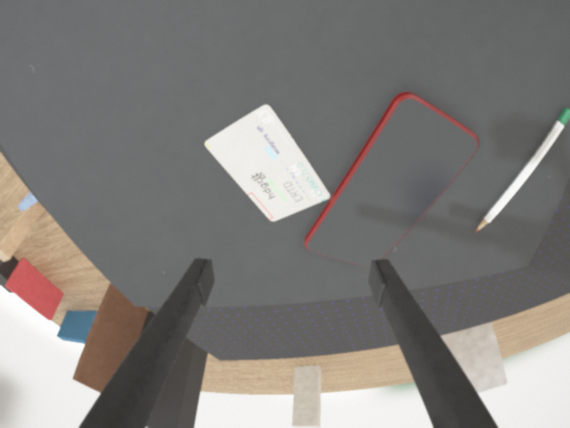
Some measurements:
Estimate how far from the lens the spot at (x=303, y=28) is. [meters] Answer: 0.138
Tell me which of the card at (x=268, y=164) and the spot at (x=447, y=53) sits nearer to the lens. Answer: spot at (x=447, y=53)
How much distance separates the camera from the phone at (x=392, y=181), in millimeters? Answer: 194
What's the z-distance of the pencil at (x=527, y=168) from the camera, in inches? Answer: 6.9
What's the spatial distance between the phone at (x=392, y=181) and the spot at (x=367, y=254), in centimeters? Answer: 8.0
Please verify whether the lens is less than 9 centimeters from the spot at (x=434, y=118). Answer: Nope
